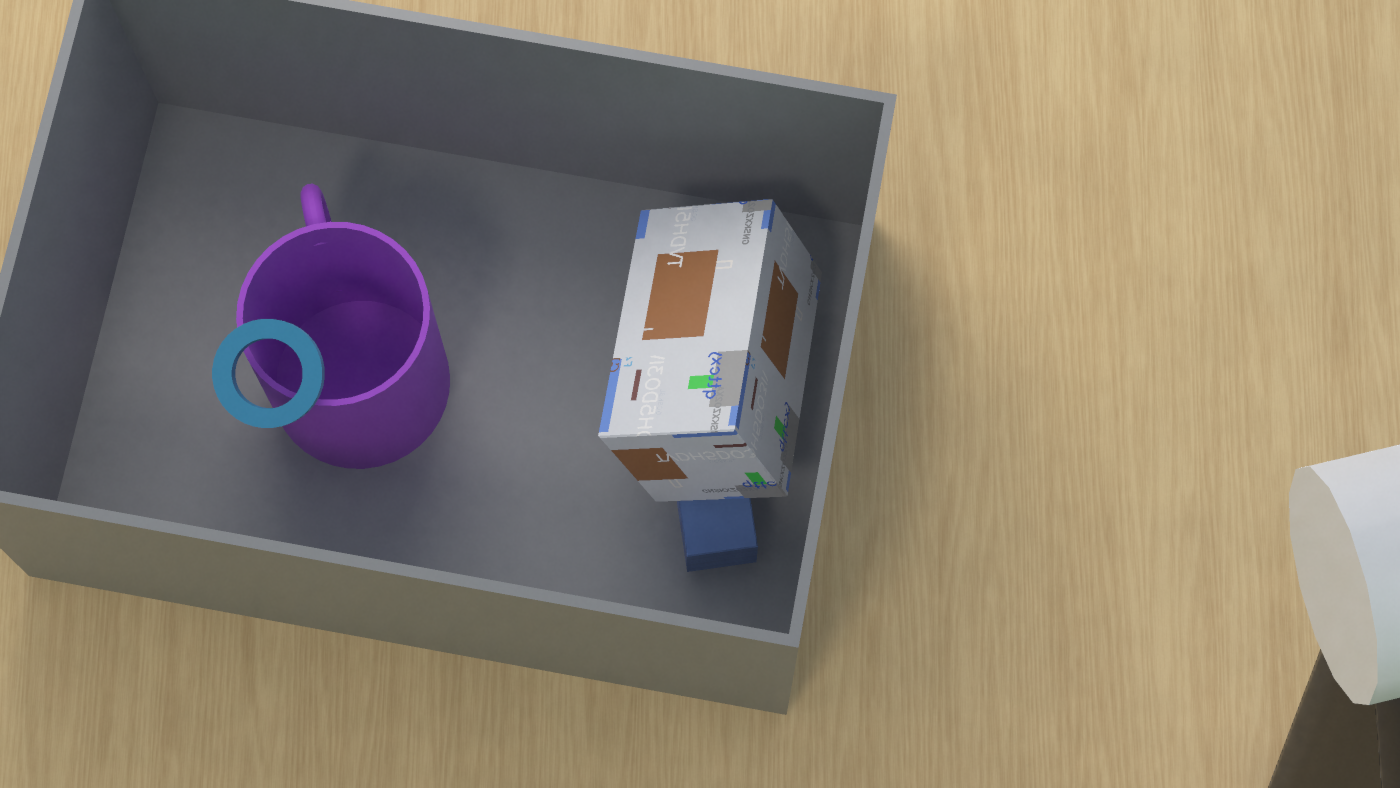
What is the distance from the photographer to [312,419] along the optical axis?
134.5cm

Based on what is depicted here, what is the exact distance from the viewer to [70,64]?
131.3 cm

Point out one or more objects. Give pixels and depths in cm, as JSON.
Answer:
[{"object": "mug", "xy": [354, 338], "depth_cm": 144.2}, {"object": "block", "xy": [717, 533], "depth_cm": 138.3}]

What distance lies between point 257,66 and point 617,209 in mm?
197

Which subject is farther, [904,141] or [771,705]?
[904,141]

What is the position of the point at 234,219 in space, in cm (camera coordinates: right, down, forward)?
(-23.8, -8.9, 146.4)

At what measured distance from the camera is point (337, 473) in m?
1.427

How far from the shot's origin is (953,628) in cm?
140.8

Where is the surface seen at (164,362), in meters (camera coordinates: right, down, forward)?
(-0.270, -0.016, 1.443)

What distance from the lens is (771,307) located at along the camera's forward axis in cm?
135.6

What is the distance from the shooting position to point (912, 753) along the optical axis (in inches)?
54.77

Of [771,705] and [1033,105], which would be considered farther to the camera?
[1033,105]

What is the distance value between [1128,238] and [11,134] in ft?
1.895

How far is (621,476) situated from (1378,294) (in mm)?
396

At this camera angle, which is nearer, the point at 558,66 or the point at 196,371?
the point at 558,66

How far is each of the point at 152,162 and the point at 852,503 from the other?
15.75 inches

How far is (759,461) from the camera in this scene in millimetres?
1334

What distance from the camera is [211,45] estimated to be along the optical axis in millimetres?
1390
